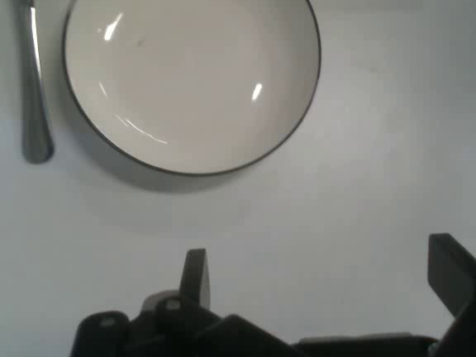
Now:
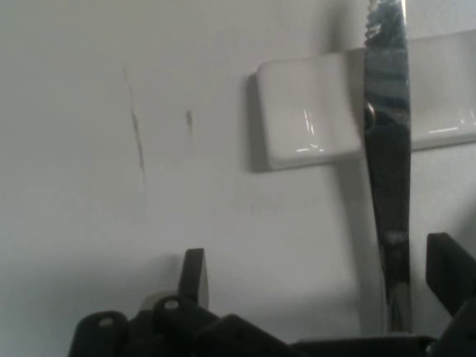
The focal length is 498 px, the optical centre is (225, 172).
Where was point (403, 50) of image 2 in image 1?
out of view
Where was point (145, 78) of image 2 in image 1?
out of view
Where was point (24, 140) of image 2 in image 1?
out of view
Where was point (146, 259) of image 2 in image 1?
out of view
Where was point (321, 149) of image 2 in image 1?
out of view
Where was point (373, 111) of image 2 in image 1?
out of view
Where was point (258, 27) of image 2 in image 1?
out of view
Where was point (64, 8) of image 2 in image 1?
out of view
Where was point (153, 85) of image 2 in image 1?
out of view
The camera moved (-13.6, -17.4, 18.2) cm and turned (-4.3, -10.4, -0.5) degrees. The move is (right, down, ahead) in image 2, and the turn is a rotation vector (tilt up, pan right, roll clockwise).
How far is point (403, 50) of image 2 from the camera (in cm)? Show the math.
Same point in image 1: out of view, so can't triangulate
Depth by eye ~ 18.7 cm
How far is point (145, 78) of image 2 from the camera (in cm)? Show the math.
Same point in image 1: out of view, so can't triangulate
Depth by eye ~ 22.1 cm
